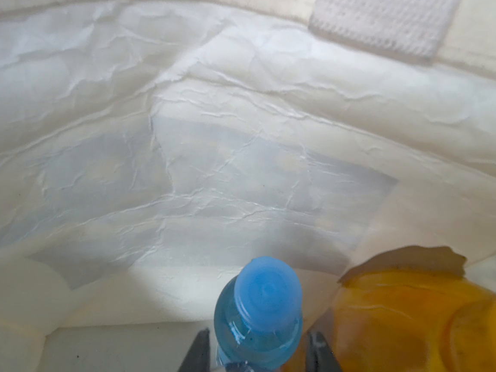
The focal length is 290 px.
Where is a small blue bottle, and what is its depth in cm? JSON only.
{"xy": [258, 313], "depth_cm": 12.9}
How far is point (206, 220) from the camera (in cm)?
21.3
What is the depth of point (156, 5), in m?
0.10
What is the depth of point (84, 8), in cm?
9.9
